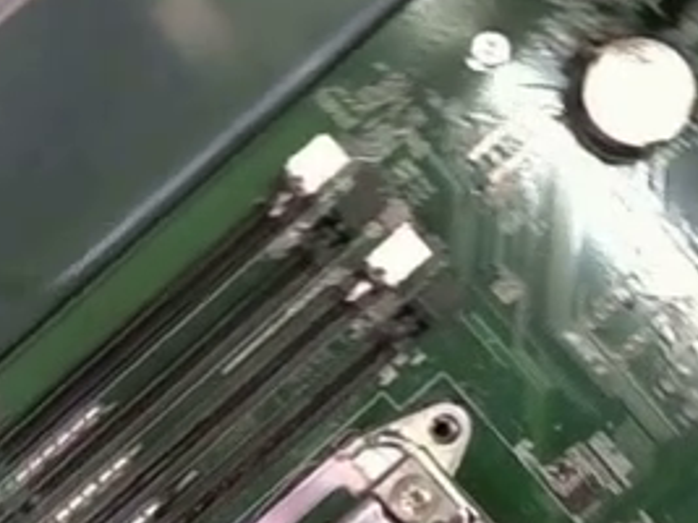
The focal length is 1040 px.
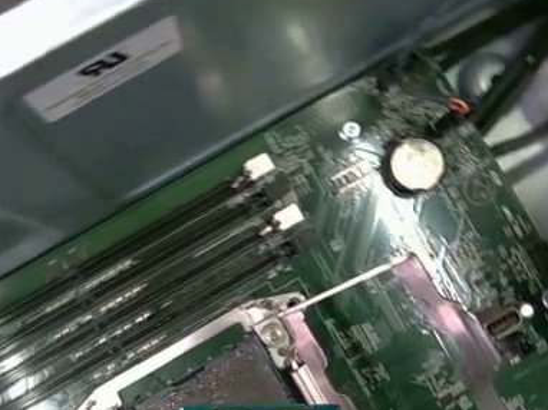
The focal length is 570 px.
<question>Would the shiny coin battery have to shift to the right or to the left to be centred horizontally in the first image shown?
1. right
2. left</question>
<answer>2</answer>
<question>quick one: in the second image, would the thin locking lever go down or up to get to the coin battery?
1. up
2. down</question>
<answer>1</answer>
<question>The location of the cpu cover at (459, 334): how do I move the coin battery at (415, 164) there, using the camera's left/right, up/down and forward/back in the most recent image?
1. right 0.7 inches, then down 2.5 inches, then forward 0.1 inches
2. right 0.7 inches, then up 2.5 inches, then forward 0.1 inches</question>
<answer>1</answer>
